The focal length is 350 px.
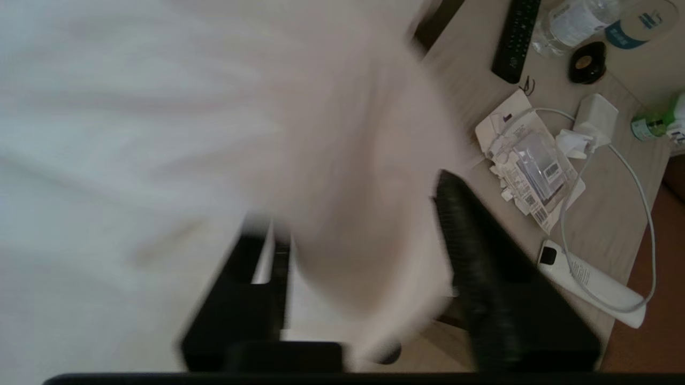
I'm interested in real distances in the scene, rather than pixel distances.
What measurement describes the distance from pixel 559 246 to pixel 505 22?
0.322 m

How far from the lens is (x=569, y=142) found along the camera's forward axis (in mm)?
480

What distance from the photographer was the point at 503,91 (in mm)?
475

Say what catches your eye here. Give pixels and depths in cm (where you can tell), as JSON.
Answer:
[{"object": "green bottle", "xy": [655, 124], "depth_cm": 54.9}, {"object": "white cable", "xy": [648, 213]}, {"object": "pale wooden tabletop", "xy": [610, 224], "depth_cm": 51.6}, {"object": "white charger", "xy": [595, 118], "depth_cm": 49.7}, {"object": "clear water bottle", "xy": [570, 24]}, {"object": "black remote control", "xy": [516, 39], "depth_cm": 48.2}]

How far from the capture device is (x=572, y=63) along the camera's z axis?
52.1 cm

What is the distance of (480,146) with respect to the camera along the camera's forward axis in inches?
17.60

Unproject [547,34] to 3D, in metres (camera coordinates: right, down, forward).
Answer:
(0.293, -0.230, 0.496)

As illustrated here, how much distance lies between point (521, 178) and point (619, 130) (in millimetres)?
250

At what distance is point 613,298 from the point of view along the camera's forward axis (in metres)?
0.473

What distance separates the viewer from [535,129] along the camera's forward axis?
0.471 metres

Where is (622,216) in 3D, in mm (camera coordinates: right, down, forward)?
(430, 34, 531)

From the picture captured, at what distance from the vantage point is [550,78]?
0.509m

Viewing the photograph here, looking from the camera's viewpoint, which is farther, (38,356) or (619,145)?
(619,145)

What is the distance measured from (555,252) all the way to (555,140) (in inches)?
6.09

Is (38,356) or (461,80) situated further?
(461,80)

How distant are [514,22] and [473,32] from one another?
0.218 feet

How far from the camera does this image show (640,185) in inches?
21.86

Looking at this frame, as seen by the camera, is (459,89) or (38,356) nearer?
(38,356)
